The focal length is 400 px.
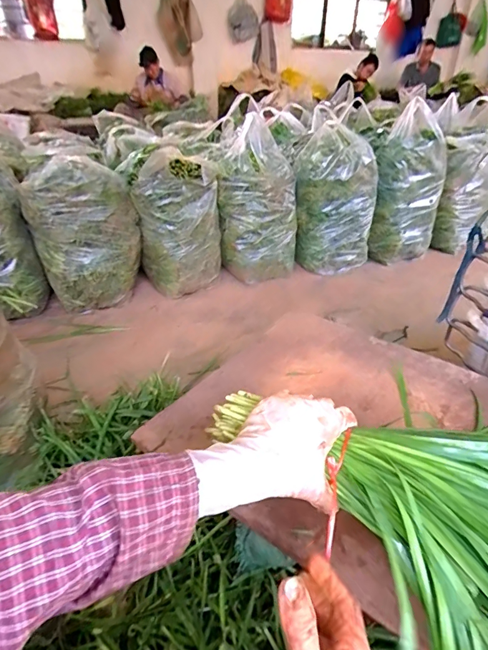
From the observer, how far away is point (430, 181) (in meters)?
1.67

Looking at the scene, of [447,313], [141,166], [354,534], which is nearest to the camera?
[354,534]

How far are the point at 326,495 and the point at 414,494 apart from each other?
73mm

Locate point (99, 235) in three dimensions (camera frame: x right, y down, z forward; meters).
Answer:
(-0.490, -0.304, 1.365)

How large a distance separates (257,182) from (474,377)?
1.08 meters

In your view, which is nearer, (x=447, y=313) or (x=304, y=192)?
(x=447, y=313)

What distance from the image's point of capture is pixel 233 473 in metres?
0.32

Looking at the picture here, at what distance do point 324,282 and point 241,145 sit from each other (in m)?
0.65

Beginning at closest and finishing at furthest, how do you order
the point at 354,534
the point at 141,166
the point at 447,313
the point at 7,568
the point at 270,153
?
the point at 7,568
the point at 354,534
the point at 447,313
the point at 141,166
the point at 270,153

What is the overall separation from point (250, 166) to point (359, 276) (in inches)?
27.20

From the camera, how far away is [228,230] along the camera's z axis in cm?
155.2

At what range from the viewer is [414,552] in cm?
30.6

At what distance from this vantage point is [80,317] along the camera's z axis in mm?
1460

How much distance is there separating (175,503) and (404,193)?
1677 millimetres

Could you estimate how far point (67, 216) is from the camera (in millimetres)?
1293

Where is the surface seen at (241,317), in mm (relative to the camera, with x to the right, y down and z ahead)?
(-10, -26, 1444)

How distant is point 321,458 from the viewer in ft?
1.15

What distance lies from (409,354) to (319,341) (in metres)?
0.15

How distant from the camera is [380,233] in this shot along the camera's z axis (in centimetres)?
173.5

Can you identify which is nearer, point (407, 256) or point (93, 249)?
point (93, 249)

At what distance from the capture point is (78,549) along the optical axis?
0.853 ft

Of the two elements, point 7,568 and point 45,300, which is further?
point 45,300

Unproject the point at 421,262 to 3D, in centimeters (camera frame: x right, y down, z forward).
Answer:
(79.2, -27.7, 179.2)
